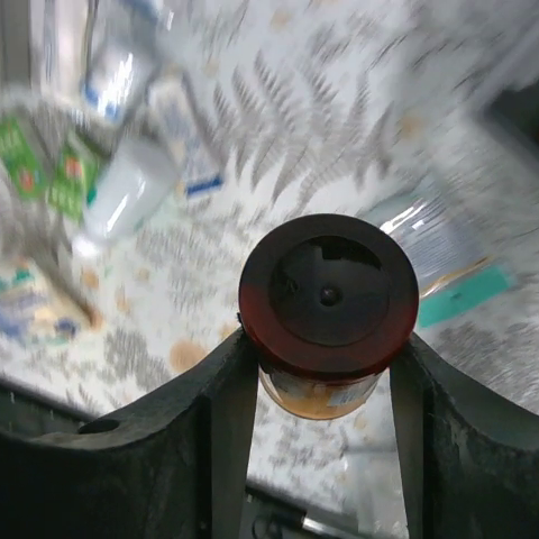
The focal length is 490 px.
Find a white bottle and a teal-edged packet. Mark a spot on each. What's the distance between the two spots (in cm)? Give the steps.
White bottle: pixel (138, 180), depth ~ 33.6 cm
Teal-edged packet: pixel (456, 298), depth ~ 35.0 cm
Difference in the image plane ~ 23.9 cm
Depth difference = 35.0 - 33.6 = 1.4 cm
Total distance = sqrt(difference in the image plane**2 + depth difference**2) = sqrt(23.9**2 + 1.4**2) = 23.9 cm
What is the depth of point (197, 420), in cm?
8.1
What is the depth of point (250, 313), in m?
0.12
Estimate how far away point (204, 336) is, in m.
0.43
